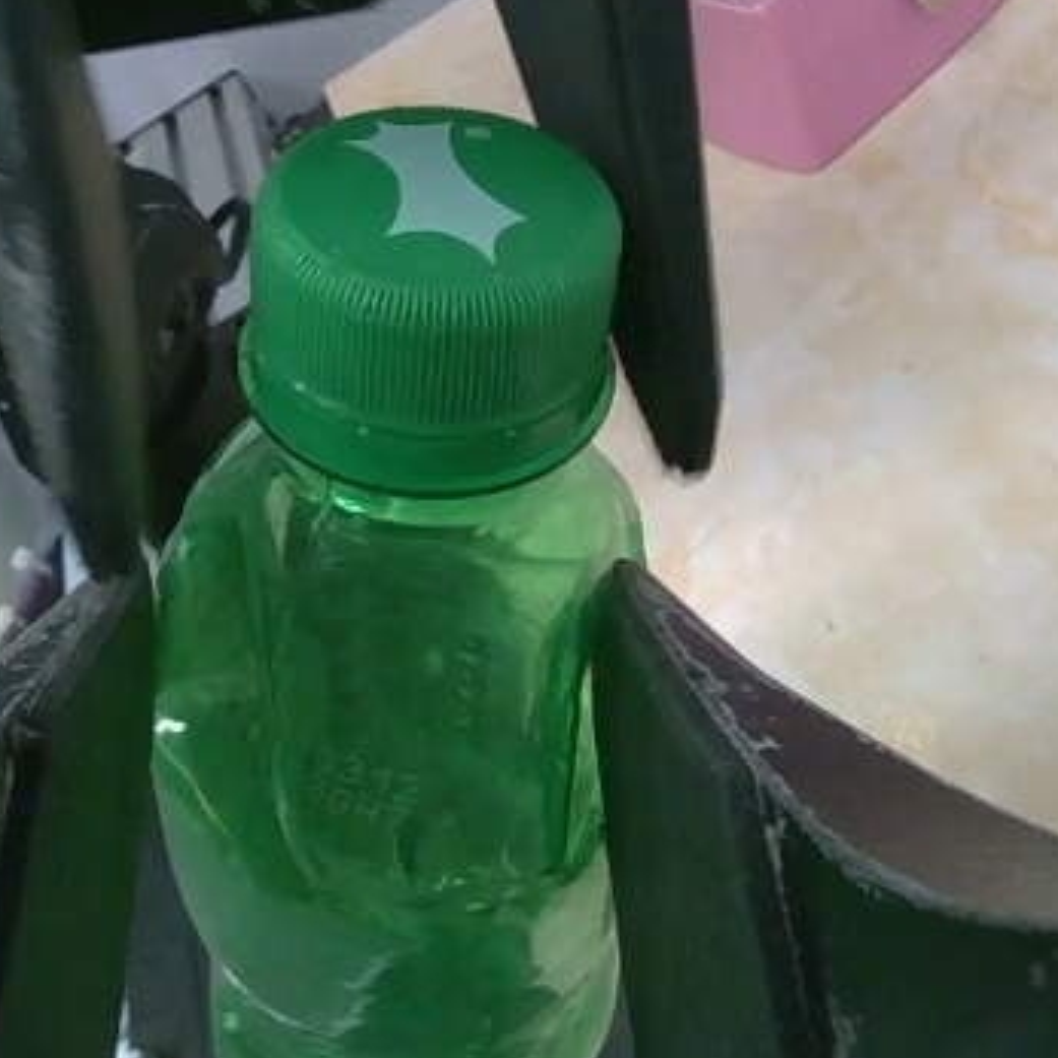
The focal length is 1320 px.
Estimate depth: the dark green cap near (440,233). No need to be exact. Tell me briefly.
Maybe 4 in.
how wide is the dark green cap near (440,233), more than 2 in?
No
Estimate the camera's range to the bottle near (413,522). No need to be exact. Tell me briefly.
Roughly 4 in from the viewpoint.
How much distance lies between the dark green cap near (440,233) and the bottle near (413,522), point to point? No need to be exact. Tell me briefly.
~1 in
